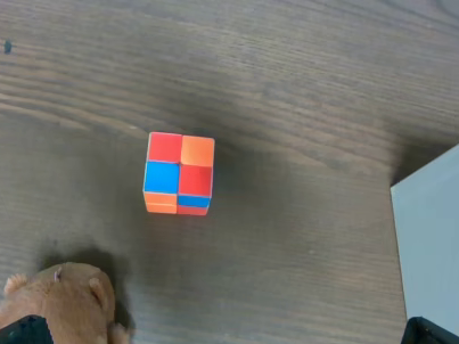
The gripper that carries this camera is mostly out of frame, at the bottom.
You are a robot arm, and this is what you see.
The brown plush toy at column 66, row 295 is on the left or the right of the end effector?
left
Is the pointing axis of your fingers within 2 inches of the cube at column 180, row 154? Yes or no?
yes
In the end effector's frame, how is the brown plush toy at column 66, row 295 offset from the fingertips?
left: 3.5 inches / down: 2.8 inches / forward: 4.0 inches
